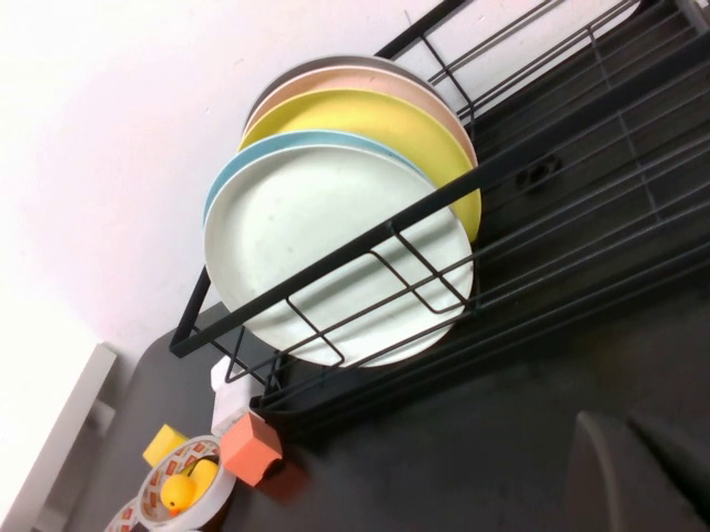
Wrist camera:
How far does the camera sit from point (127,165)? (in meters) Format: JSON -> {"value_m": 0.768}
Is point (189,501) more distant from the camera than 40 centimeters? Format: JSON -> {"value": true}
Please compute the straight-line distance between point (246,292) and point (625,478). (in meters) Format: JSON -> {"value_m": 0.433}
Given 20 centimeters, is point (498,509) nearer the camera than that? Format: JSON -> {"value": false}
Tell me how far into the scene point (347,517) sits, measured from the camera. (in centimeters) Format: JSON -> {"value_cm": 44.9}
